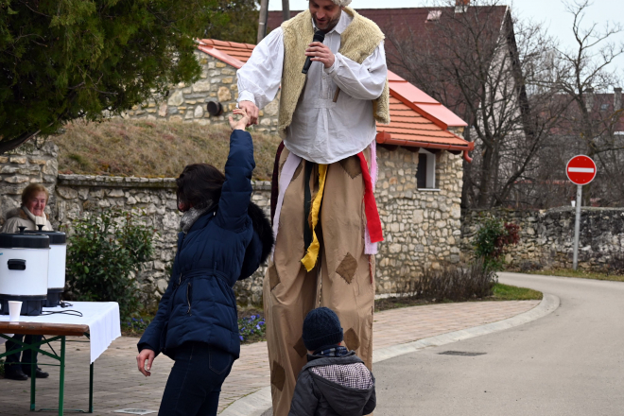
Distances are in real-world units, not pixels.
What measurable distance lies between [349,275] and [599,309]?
12538 mm

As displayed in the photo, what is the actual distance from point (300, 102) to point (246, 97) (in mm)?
322

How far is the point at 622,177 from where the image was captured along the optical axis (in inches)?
1435

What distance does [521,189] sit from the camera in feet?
112

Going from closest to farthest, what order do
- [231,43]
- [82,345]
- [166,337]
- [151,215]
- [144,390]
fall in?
[166,337] → [144,390] → [82,345] → [151,215] → [231,43]

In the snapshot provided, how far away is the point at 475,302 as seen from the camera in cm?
1680

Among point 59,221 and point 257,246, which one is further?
point 59,221

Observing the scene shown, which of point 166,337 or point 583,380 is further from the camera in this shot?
point 583,380

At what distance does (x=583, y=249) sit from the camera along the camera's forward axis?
26035mm

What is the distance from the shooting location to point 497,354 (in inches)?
408

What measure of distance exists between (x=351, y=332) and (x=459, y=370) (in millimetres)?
5325

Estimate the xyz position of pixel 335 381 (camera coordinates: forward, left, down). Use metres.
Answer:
(3.78, -0.10, 0.73)

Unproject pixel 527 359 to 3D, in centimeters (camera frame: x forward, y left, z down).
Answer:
(989, -235, 166)

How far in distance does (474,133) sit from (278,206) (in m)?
27.2

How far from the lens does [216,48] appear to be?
20106 mm

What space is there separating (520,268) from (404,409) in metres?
20.8

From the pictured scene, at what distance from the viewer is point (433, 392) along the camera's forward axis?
7885 mm

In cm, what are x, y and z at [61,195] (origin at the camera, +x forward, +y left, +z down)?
(1228, 343, -18)

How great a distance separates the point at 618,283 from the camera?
22248mm

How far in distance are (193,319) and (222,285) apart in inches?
8.3

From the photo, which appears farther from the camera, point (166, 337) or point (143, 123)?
point (143, 123)

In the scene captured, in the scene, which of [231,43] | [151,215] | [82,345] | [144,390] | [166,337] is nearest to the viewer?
[166,337]

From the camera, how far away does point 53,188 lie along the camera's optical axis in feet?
39.6
